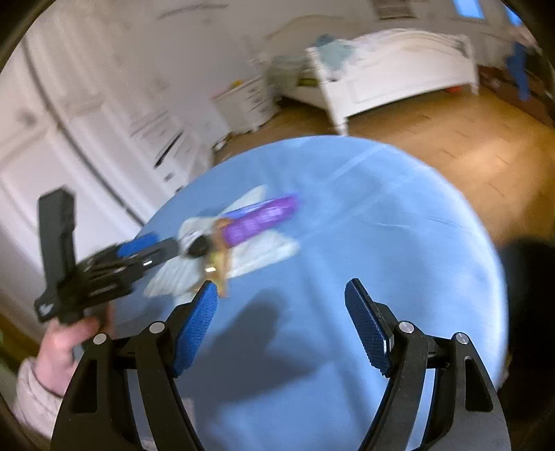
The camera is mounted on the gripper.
**Question:** Determine whether the spot at (x=324, y=169) is positioned farther from the camera than the spot at (x=130, y=84). (Y/N)
**Answer:** N

**Question:** Is the spot at (x=399, y=125) in front of the spot at (x=236, y=406), as seen from the camera? (Y/N)
**Answer:** N

**Question:** I'm trying to figure out if the spot at (x=112, y=228) or the spot at (x=461, y=259) is closer to the camera. Which?
**Answer:** spot at (x=461, y=259)

**Question:** What depth does the camera see the spot at (x=324, y=99) at? I need it in centimeters. Just the number.
**Answer:** 131.7

